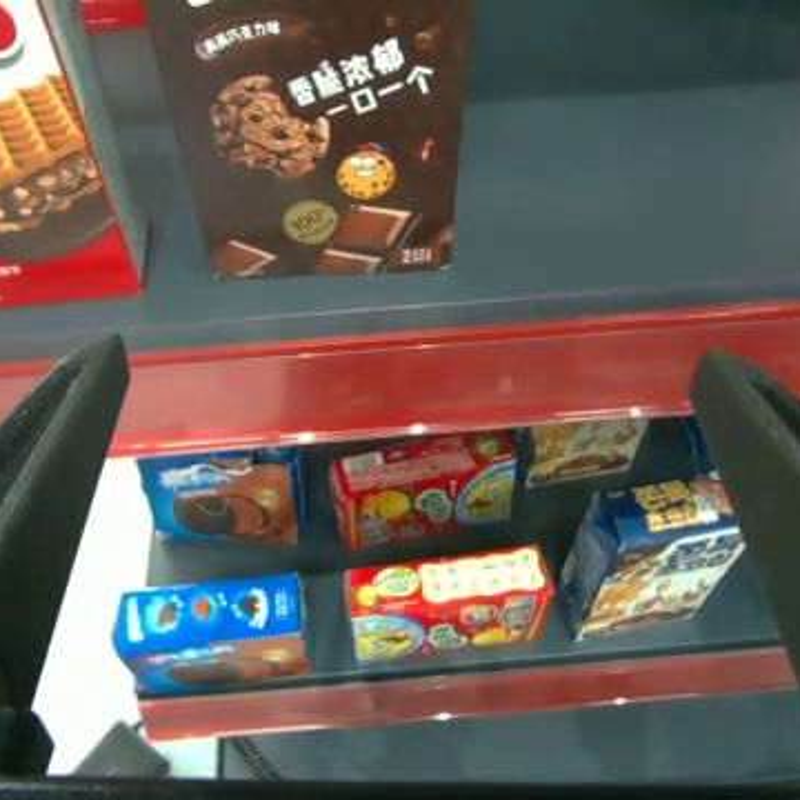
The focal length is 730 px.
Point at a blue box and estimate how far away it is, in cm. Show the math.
Position in the image: (205, 634)
Endpoints: (114, 645), (302, 626)
Span in pixels = sqrt((302 - 114)**2 + (645 - 626)**2) = 189 px
True span ~ 12.3 cm
Distance from the camera = focal length * true span / span in pixels = 730 * 12.3 / 189 = 47.5 cm
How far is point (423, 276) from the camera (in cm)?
24.6
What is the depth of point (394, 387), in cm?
24.4
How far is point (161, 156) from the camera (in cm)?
29.2
